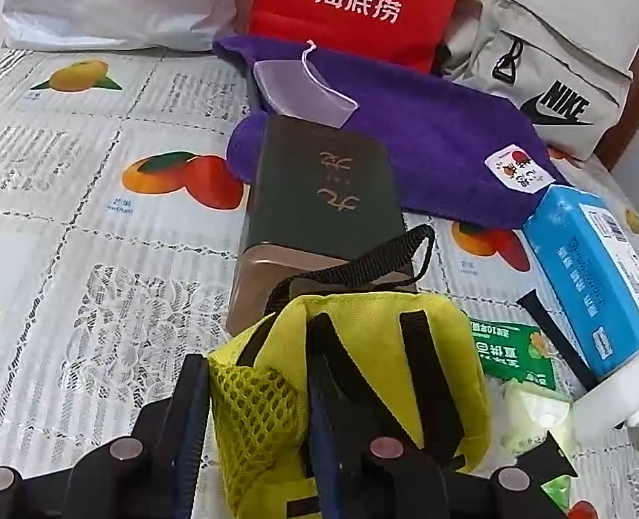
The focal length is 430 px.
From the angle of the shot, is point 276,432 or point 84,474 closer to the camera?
point 84,474

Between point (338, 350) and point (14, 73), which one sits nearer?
point (338, 350)

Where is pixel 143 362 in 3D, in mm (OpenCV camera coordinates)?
(-81, 49, 183)

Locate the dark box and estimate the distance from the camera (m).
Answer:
(317, 193), 0.204 m

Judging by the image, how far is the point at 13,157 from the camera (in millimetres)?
238

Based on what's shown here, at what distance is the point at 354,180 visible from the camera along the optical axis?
22.0 cm

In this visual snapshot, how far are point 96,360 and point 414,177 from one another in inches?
9.23

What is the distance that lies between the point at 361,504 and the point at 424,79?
0.48 metres

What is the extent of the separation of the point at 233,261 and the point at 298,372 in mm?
139

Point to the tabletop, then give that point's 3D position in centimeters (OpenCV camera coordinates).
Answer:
(67, 221), at (-14.8, -2.3, 22.0)

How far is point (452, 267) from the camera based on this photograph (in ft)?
0.98

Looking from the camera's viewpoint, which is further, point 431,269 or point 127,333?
point 431,269

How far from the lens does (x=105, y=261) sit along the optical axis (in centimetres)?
21.2

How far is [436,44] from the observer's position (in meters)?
0.46

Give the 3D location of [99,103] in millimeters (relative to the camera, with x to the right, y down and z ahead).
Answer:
(-179, -132, 304)

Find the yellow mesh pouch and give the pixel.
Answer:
[352, 368]

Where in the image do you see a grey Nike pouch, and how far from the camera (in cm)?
(538, 82), 47.9 cm

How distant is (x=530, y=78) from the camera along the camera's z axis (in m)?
0.48

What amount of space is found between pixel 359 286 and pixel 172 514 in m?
0.10

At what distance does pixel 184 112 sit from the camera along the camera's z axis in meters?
0.33

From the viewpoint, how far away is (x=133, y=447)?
0.07 meters
